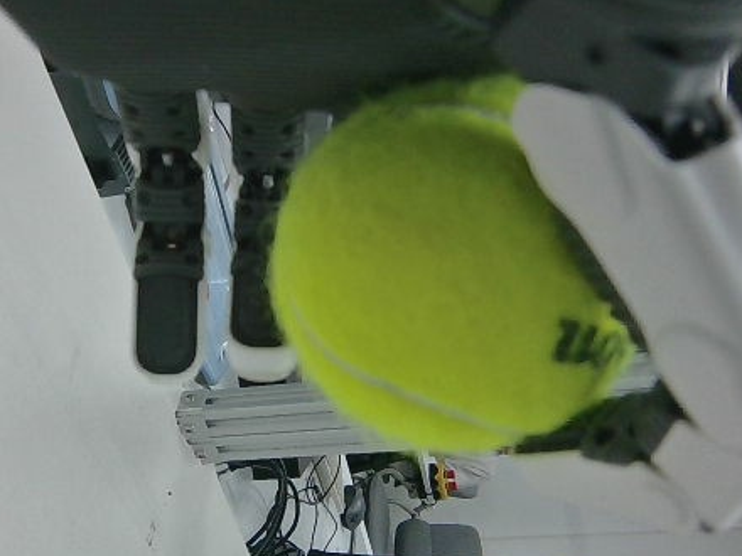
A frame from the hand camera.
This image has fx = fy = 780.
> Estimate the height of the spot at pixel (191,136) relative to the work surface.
232 millimetres.
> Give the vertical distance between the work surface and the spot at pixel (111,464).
0 millimetres.
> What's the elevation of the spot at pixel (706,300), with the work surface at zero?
309 millimetres.
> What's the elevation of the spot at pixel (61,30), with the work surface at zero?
242 millimetres.
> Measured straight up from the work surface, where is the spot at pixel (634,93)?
302 millimetres.
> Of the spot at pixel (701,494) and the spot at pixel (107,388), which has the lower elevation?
The spot at pixel (107,388).
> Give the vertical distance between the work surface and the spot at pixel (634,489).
304 millimetres.
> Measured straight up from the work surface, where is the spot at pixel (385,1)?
279 millimetres.
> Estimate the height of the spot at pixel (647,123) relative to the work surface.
304 millimetres.
